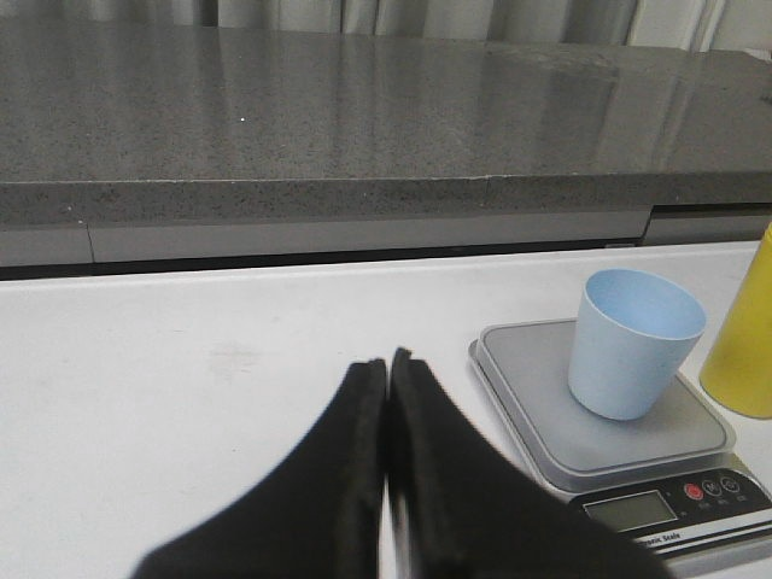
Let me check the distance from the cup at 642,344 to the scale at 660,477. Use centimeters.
9.6 cm.

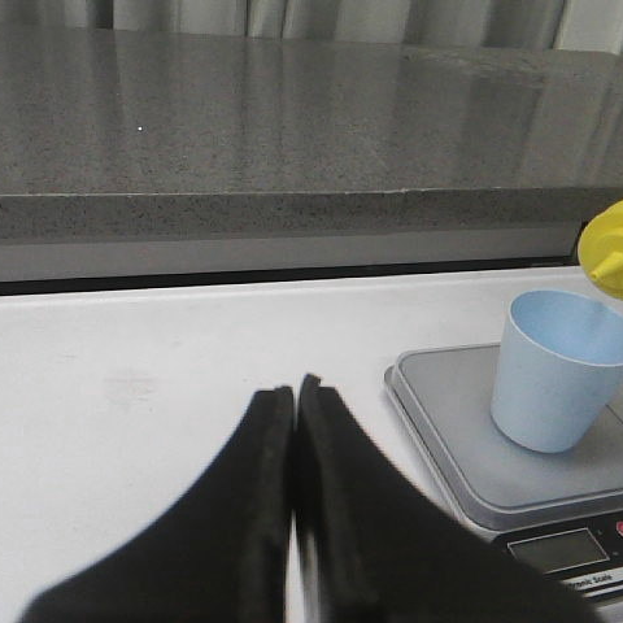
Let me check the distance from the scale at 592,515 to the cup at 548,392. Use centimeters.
8.2 cm.

